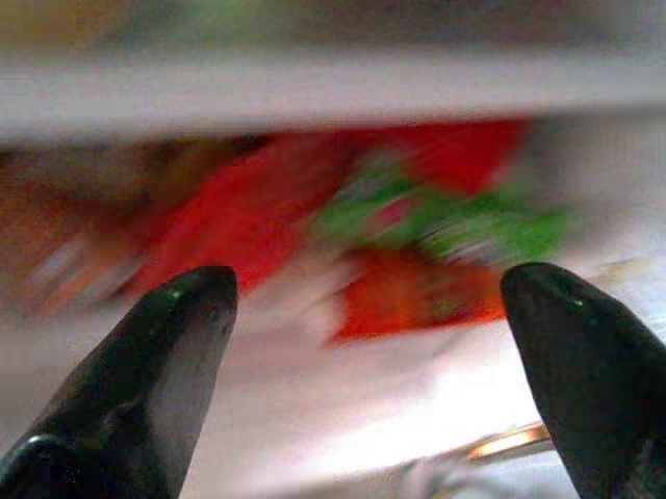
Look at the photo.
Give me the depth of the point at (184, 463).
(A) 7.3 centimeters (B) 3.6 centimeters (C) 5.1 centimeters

A

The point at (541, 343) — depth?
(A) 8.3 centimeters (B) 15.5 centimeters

A

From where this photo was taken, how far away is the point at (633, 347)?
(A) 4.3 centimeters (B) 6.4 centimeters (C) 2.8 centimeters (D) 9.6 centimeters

B

